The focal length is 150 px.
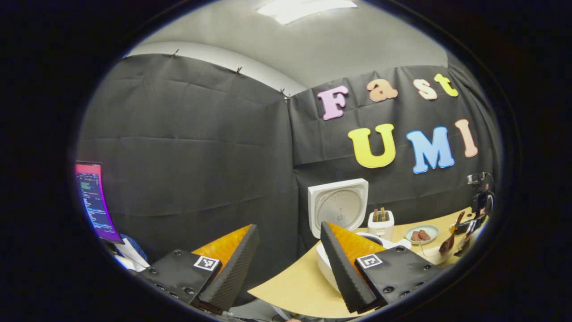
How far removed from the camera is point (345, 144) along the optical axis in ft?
3.313

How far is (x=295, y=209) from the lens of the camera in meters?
1.176

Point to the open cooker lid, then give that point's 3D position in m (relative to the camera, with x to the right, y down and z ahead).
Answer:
[338,210], at (0.207, 0.216, 0.513)

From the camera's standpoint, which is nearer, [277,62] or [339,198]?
[339,198]

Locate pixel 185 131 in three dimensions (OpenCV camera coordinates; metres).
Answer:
(-0.531, -0.188, 0.602)

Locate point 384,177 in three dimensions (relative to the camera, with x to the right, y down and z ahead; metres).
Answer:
(0.663, 0.116, 0.794)

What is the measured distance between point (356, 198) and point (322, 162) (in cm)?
63.2

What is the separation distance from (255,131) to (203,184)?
0.585m

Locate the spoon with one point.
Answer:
[447,243]

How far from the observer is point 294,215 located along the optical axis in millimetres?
1147

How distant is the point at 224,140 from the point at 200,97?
1.186 feet

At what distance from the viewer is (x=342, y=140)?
3.375 feet

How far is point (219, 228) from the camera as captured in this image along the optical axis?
653 mm

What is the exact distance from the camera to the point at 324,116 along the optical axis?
3.822 feet

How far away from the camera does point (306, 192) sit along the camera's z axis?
1178 mm

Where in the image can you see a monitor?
(94, 201)

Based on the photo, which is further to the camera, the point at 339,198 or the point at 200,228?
the point at 200,228

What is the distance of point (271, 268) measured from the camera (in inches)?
32.36

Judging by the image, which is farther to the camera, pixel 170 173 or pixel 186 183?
pixel 186 183

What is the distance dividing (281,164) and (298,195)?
34.6 centimetres
